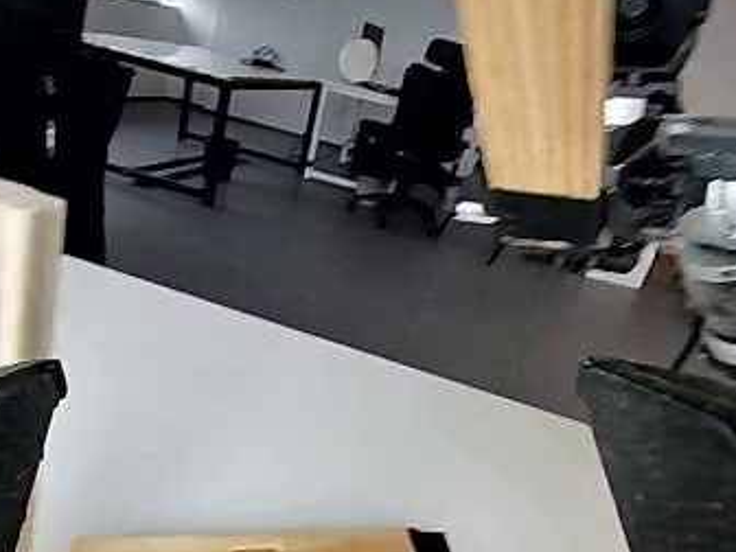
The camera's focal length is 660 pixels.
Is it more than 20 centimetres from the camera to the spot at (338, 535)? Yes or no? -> yes
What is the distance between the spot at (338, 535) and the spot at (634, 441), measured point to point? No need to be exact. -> ~33 centimetres
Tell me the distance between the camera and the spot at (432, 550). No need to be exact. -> ~40 centimetres
